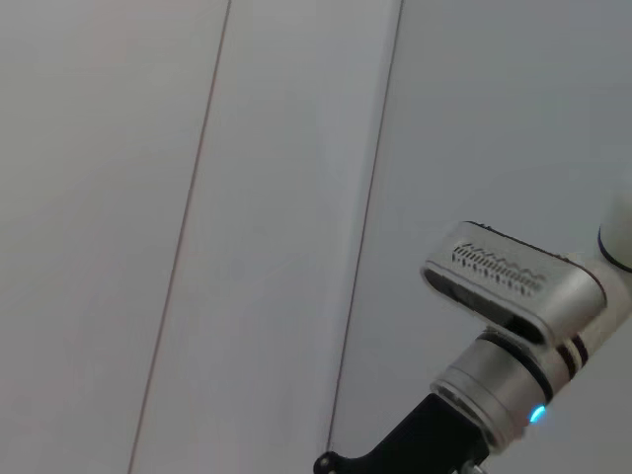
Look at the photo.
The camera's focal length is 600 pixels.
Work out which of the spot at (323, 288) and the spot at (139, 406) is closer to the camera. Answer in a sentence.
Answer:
Weighing the spot at (323, 288) against the spot at (139, 406) for camera distance, the nearer is the spot at (139, 406).
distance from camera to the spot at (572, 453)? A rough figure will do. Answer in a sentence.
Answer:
Measured from the camera, the spot at (572, 453) is 67 centimeters away.
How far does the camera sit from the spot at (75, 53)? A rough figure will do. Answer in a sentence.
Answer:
From the viewpoint of this photo, the spot at (75, 53) is 45 centimeters away.
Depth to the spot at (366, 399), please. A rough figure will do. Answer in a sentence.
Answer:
The distance from the camera to the spot at (366, 399) is 79 centimeters.
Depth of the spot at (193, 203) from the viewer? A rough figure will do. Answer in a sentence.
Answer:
From the lens, the spot at (193, 203) is about 55 centimeters away.
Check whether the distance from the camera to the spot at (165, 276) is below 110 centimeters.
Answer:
yes
